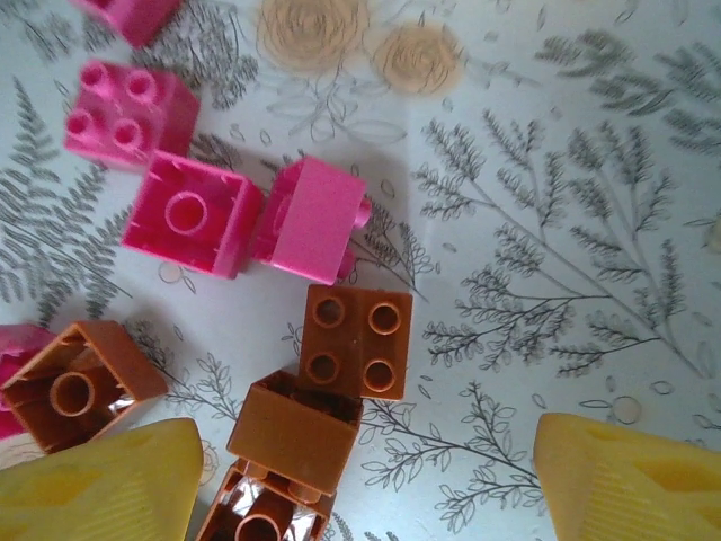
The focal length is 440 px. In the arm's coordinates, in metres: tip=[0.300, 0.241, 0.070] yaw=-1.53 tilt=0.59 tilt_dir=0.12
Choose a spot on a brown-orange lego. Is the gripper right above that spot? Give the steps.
Brown-orange lego: pixel (294, 434)
Where the gripper would land: (375, 406)
Offset right in the image ≈ -0.021 m
Offset up in the image ≈ -0.003 m
Image right, in the arm's axes = (cos(yaw), sin(yaw)) = (cos(-1.53), sin(-1.53)) = (0.041, -0.999)
Image up, in the arm's axes = (-sin(yaw), cos(yaw)) = (0.999, 0.041)
Move = offset right * image right + offset up * image up = -0.021 * (0.041, -0.999) + (-0.003) * (0.999, 0.041) = (-0.004, 0.021) m
New position = tip + move = (0.300, 0.241) + (-0.004, 0.021) = (0.296, 0.262) m
Distance to move = sqrt((-0.004)^2 + 0.021^2) = 0.021 m
Lined up (within 0.02 m)? 0.021 >= 0.02, so no
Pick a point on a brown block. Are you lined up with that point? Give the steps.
Brown block: pixel (86, 383)
Where the gripper would land: (375, 406)
Offset right in the image ≈ -0.091 m
Offset up in the image ≈ 0.009 m
Image right, in the arm's axes = (cos(yaw), sin(yaw)) = (cos(-1.53), sin(-1.53)) = (0.041, -0.999)
Image up, in the arm's axes = (-sin(yaw), cos(yaw)) = (0.999, 0.041)
Move = offset right * image right + offset up * image up = -0.091 * (0.041, -0.999) + 0.009 * (0.999, 0.041) = (0.005, 0.091) m
New position = tip + move = (0.300, 0.241) + (0.005, 0.091) = (0.305, 0.332) m
Distance to move = sqrt(0.005^2 + 0.091^2) = 0.091 m
Lined up (within 0.02 m)? 0.091 >= 0.02, so no
